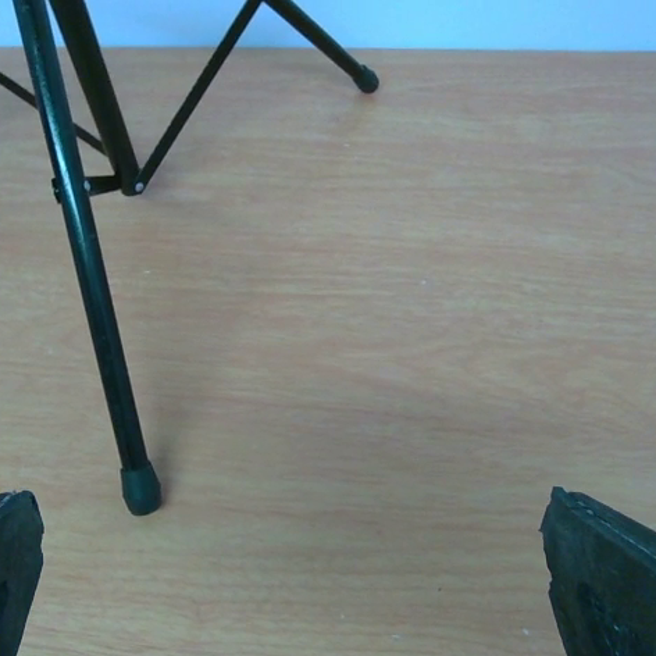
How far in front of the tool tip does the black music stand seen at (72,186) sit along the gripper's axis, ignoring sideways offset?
approximately 170 millimeters
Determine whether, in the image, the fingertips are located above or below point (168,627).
above
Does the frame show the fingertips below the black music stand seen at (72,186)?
yes
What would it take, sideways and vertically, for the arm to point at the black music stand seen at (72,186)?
96 millimeters left, then 24 millimeters up
